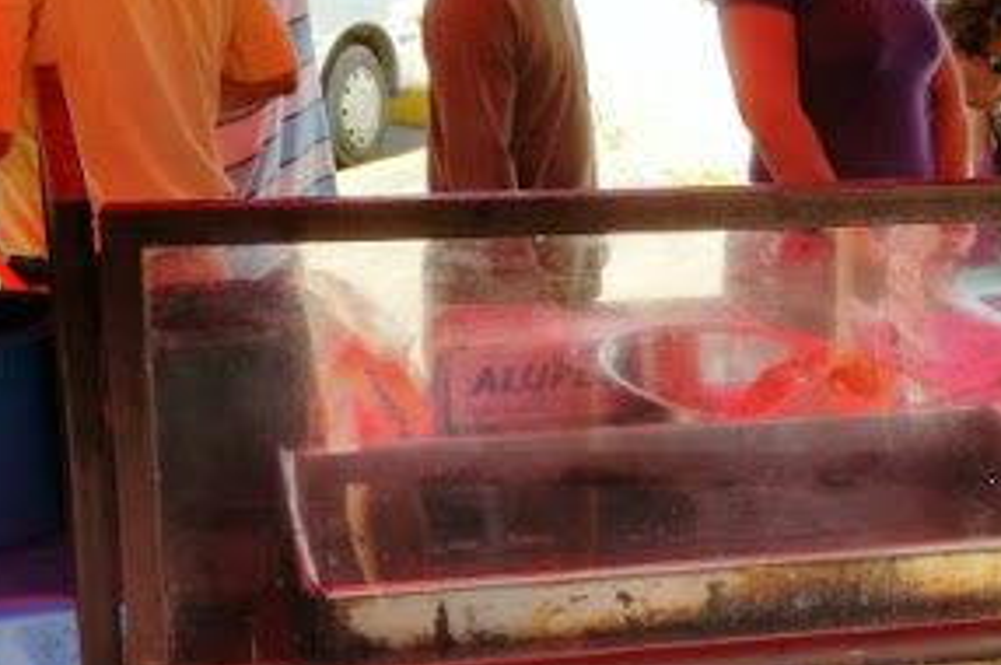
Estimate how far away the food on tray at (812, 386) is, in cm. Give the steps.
Opposite edges: (727, 401), (900, 394)
Actual size ≈ 17.0 cm
Size in pixels = √((900 - 727)² + (401 - 394)²) = 173 px
Focal length ≈ 1850 px
Distance = focal length × actual size / size in pixels = 1850 × 17.0 / 173 = 181.8 cm
